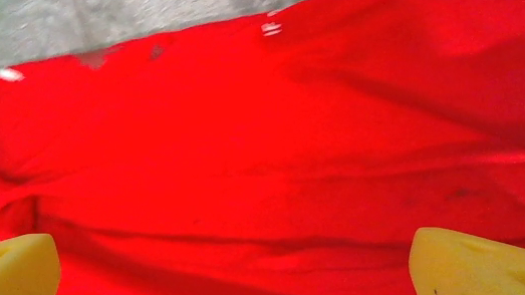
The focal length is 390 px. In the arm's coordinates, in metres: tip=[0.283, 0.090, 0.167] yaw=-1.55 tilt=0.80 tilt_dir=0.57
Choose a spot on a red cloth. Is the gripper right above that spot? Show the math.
Red cloth: at (232, 182)
Going straight down, the gripper lands at: (360, 211)
Offset right in the image ≈ -0.080 m
Offset up in the image ≈ 0.019 m
Image right, in the arm's axes = (cos(yaw), sin(yaw)) = (cos(-1.55), sin(-1.55)) = (0.021, -1.000)
Image up, in the arm's axes = (-sin(yaw), cos(yaw)) = (1.000, 0.021)
Move = offset right × image right + offset up × image up = -0.080 × (0.021, -1.000) + 0.019 × (1.000, 0.021) = (0.017, 0.080) m
New position = tip + move = (0.283, 0.090) + (0.017, 0.080) = (0.300, 0.170) m
Distance to move = √(0.017² + 0.080²) = 0.082 m
Lined up (within 0.02 m)? 0.082 ≥ 0.02, so no
